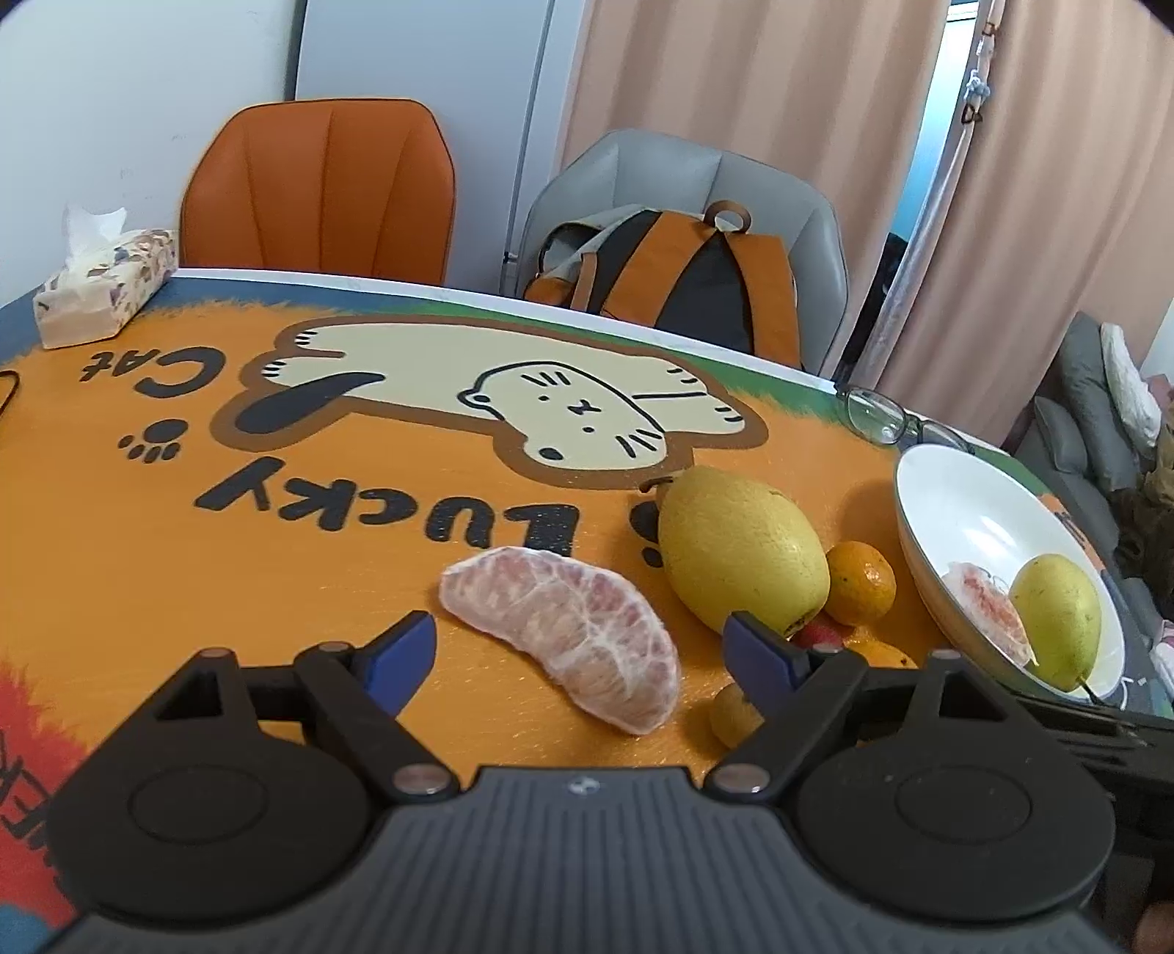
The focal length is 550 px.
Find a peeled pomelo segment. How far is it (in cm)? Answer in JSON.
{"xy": [588, 627], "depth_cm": 18.8}
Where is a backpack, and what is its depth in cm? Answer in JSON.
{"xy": [674, 273], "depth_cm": 64.0}
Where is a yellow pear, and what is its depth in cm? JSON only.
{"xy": [735, 544], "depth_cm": 18.7}
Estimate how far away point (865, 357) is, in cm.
154.0
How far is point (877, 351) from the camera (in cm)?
147.2
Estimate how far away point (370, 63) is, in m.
0.712
